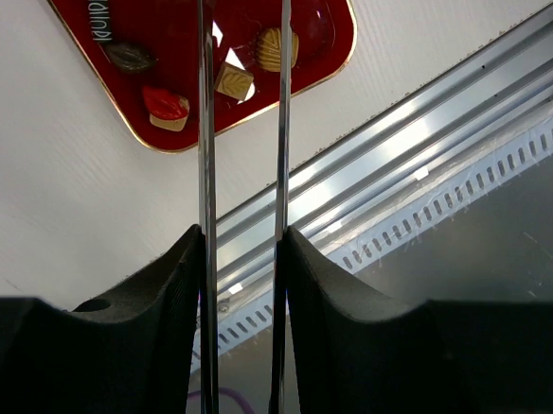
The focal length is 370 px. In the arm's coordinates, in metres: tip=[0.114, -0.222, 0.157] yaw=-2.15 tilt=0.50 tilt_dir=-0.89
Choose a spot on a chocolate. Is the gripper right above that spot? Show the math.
Chocolate: at (131, 59)
Spot straight below the gripper: (212, 138)
Error right in the picture ≈ -0.051 m
Error up in the picture ≈ 0.060 m
Picture right, in the arm's axes = (cos(yaw), sin(yaw)) = (cos(-2.15), sin(-2.15)) = (-0.547, -0.837)
Picture up, in the arm's axes = (-sin(yaw), cos(yaw)) = (0.837, -0.547)
Move = error right × picture right + error up × picture up = -0.051 × (-0.547, -0.837) + 0.060 × (0.837, -0.547) = (0.078, 0.010) m
New position = tip + move = (0.114, -0.222) + (0.078, 0.010) = (0.192, -0.212) m
Distance to move = √(0.078² + 0.010²) = 0.079 m
Lined up (within 0.02 m)? 0.079 ≥ 0.02, so no
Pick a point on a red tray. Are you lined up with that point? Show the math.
Red tray: at (151, 11)
Spot straight below the gripper: (212, 138)
Error right in the picture ≈ -0.036 m
Error up in the picture ≈ 0.088 m
Picture right, in the arm's axes = (cos(yaw), sin(yaw)) = (cos(-2.15), sin(-2.15)) = (-0.547, -0.837)
Picture up, in the arm's axes = (-sin(yaw), cos(yaw)) = (0.837, -0.547)
Move = error right × picture right + error up × picture up = -0.036 × (-0.547, -0.837) + 0.088 × (0.837, -0.547) = (0.093, -0.018) m
New position = tip + move = (0.114, -0.222) + (0.093, -0.018) = (0.207, -0.240) m
Distance to move = √(0.093² + (-0.018)²) = 0.095 m
Lined up (within 0.02 m)? 0.095 ≥ 0.02, so no
